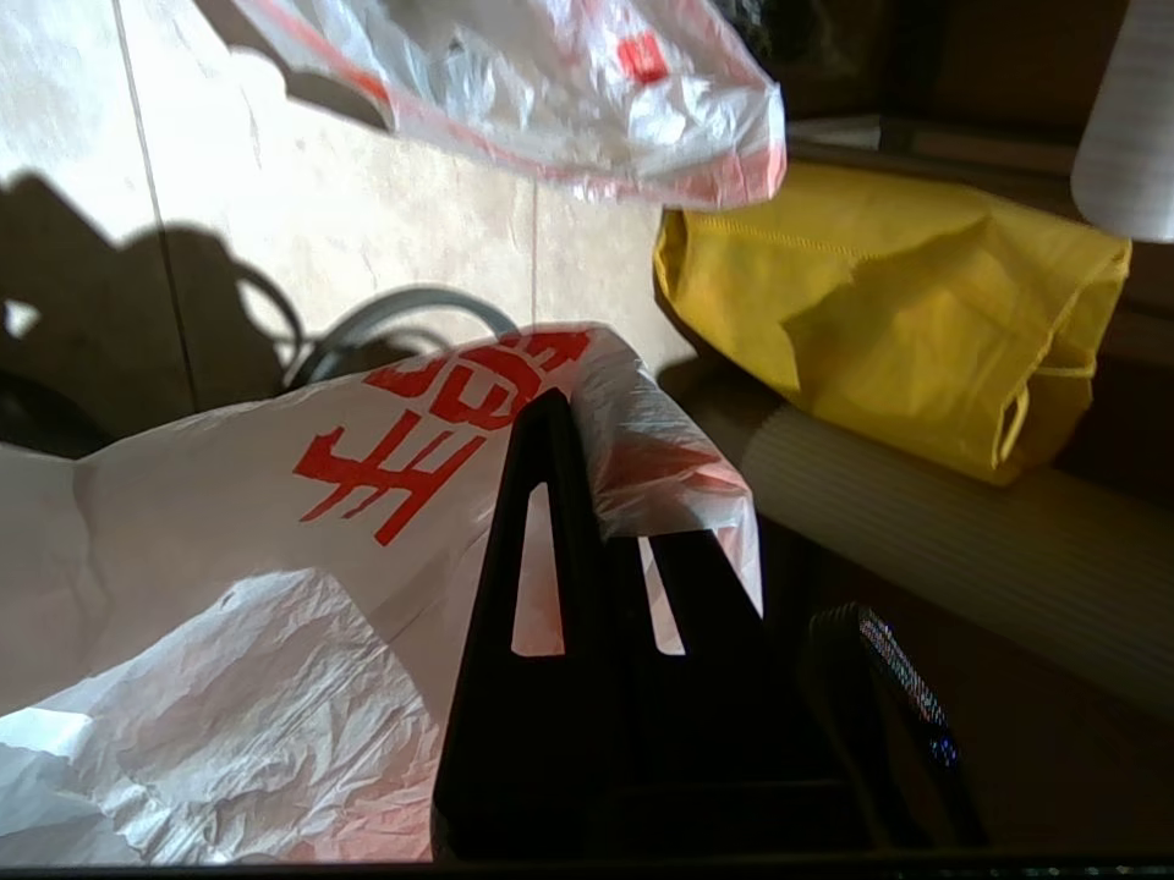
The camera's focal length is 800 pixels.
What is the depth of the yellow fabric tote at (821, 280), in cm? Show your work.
Real span: about 36.7 cm
Edge pixels: (661, 226), (1094, 374)
Apparent span = sqrt((1094 - 661)^2 + (374 - 226)^2) = 458 px
Depth = focal length * real span / apparent span = 800 * 36.7 / 458 = 64.1 cm
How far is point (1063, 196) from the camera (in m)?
0.544
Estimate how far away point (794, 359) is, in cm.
72.0
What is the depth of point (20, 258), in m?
0.437
